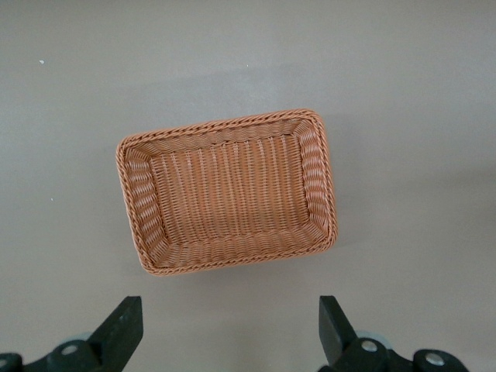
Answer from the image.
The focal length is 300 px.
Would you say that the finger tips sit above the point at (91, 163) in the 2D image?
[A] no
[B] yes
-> A
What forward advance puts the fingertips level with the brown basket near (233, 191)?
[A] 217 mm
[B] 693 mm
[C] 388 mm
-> C
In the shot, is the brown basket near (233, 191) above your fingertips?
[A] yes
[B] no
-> A
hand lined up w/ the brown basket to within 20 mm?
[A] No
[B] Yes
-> A
